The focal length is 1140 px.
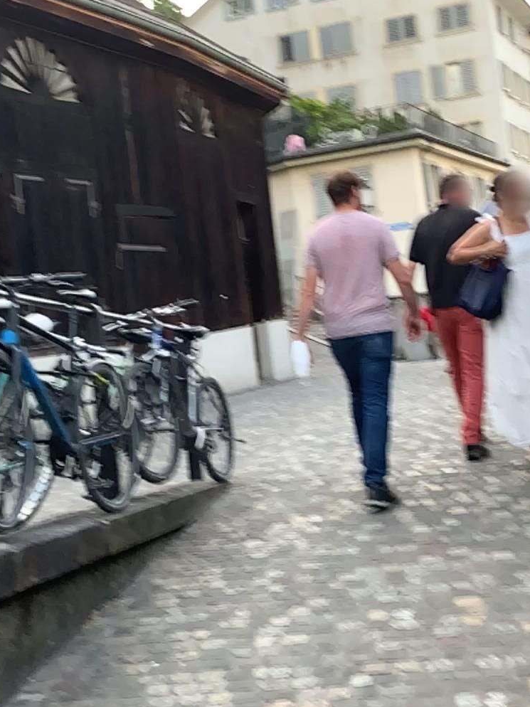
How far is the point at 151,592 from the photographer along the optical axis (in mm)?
5027

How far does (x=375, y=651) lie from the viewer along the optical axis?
4.04 metres

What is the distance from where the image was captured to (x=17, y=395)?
187 inches

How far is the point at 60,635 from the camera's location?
457 cm

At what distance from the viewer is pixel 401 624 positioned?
427 centimetres

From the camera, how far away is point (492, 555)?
4.97 m

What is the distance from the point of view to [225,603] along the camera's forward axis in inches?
188

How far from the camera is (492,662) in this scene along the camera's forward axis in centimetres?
380
